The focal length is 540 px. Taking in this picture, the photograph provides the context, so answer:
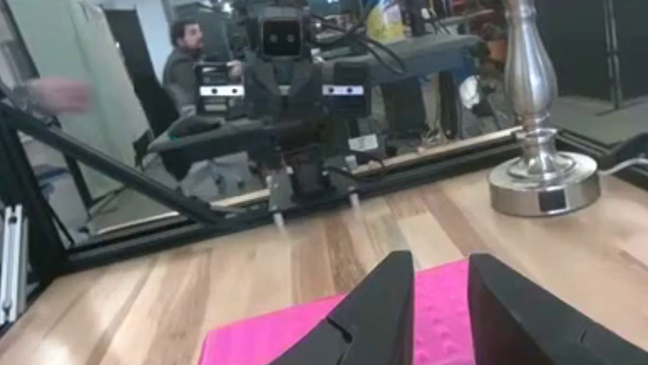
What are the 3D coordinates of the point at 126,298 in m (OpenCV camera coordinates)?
(-0.221, 0.132, 0.651)

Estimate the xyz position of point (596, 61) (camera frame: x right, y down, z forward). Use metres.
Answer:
(2.061, -0.918, 3.898)

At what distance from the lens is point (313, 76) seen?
0.581 meters

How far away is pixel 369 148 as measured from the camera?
2.679 feet

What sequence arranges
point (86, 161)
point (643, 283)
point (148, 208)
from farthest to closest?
point (148, 208) > point (86, 161) > point (643, 283)

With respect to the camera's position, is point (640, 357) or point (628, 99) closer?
point (640, 357)

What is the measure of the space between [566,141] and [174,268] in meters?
0.555

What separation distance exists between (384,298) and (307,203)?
679mm

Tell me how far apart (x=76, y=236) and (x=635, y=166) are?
0.780m

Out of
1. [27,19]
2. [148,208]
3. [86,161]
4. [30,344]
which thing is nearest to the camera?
[30,344]

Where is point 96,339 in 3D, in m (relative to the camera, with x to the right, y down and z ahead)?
(-0.224, 0.156, 0.572)

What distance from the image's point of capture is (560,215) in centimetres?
56.4

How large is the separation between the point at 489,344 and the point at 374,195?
693mm

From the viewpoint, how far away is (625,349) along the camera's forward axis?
0.207 ft

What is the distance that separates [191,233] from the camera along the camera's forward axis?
30.85 inches

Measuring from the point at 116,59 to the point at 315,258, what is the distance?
14.098 ft

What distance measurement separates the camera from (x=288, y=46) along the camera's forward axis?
598 mm

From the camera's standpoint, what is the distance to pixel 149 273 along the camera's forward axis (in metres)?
0.708

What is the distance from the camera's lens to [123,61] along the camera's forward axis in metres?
4.535

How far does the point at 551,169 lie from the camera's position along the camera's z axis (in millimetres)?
597

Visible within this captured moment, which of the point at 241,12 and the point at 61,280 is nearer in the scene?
the point at 241,12

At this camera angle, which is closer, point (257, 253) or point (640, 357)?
point (640, 357)

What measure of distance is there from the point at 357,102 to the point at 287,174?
0.736 feet
